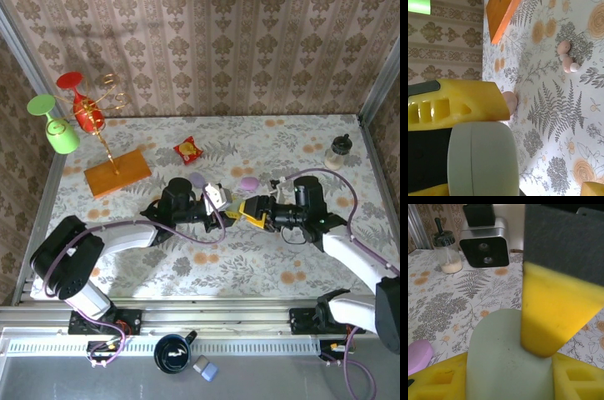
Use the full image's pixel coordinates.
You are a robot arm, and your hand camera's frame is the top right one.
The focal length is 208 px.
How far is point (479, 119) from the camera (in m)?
0.095
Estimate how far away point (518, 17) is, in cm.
44.2
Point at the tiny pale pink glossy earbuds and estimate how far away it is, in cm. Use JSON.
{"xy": [567, 61], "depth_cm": 28.2}
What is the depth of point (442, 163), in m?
0.151
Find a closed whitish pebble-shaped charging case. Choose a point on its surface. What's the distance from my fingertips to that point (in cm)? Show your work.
Where the fingertips would meet: pixel (518, 192), depth ≈ 9.3 cm
Closed whitish pebble-shaped charging case: pixel (483, 169), depth ≈ 7.3 cm
Forward = object depth - fingertip depth = 7.3 - 9.3 = -2.0 cm
Right of the fingertips ≈ -1.3 cm
Down from the fingertips ≈ -1.6 cm
Total distance = sqrt(forward^2 + right^2 + down^2) = sqrt((-2.0)^2 + (-1.3)^2 + (-1.6)^2) = 2.9 cm
